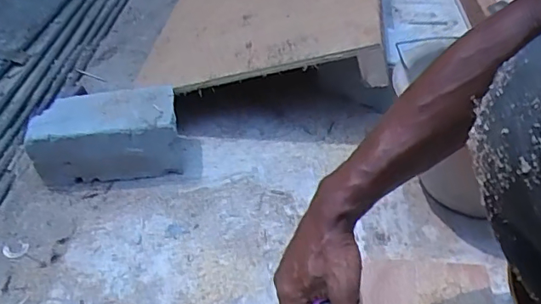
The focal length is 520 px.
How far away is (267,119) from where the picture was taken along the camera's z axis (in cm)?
85.1

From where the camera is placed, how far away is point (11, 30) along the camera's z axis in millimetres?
1225

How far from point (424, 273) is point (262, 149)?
32.6cm

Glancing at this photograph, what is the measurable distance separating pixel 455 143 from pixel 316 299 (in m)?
0.17

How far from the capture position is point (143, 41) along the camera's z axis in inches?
44.88

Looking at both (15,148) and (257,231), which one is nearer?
(257,231)

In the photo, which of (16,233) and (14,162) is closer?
(16,233)

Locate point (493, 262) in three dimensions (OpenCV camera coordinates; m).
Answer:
(0.278, 0.138, 0.649)

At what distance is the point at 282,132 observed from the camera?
852mm

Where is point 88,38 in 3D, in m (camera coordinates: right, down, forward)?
(-0.388, -0.242, 1.112)

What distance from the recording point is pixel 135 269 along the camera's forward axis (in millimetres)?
678

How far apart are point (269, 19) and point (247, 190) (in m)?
0.32

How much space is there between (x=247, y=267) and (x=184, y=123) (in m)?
0.30

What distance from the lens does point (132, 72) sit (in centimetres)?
101.1

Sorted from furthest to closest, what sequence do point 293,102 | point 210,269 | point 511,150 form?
point 293,102
point 210,269
point 511,150

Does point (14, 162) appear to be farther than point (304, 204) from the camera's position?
Yes

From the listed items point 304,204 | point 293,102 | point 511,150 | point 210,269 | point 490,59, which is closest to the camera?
point 511,150

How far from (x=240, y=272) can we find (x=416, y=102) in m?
0.35

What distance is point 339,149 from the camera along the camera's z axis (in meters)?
0.83

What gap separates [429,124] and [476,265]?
0.30 meters

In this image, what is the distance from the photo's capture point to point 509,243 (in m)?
0.32

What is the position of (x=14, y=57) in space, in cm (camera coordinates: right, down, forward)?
(-53.9, -19.9, 109.6)

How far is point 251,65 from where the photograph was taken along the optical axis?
0.80m
